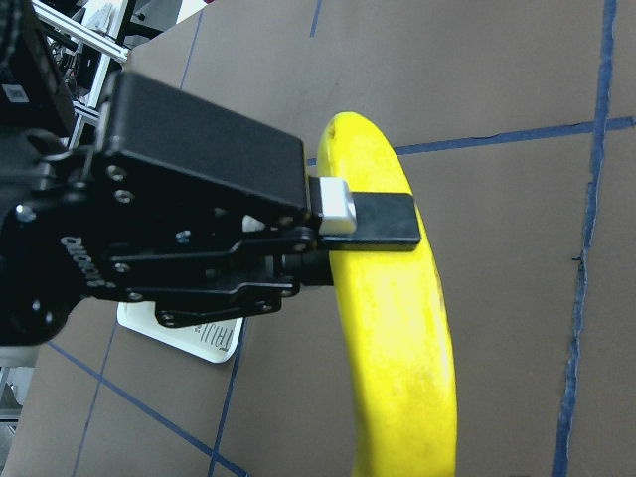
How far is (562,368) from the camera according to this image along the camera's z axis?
1.128 feet

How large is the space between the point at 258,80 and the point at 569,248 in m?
0.564

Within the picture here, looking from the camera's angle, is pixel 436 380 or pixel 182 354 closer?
pixel 436 380

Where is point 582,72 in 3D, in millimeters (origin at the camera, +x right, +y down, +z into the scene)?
(226, -141, 392)

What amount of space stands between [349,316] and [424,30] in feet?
1.531

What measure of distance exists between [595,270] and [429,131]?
21.8 cm

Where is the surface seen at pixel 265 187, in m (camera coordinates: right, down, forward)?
(-0.017, -0.016, 0.144)

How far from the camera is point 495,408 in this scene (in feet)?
1.211

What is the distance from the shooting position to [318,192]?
6.41 inches

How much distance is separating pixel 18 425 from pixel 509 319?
1218 mm

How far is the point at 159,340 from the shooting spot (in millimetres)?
745

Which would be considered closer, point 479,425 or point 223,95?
point 479,425

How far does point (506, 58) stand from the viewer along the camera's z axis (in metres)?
0.448

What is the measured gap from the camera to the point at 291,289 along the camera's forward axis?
7.46 inches

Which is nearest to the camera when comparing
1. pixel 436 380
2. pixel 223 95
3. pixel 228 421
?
pixel 436 380

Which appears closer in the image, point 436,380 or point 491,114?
point 436,380

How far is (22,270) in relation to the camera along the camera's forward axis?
153 millimetres

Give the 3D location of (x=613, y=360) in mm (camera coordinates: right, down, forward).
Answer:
(208, 87, 323)

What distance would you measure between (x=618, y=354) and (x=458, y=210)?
178mm

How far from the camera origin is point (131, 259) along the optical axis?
6.34 inches

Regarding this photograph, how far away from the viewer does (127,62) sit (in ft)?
4.170

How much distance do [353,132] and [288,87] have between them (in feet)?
1.723

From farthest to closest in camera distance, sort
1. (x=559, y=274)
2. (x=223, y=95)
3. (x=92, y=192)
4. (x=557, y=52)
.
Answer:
(x=223, y=95)
(x=557, y=52)
(x=559, y=274)
(x=92, y=192)
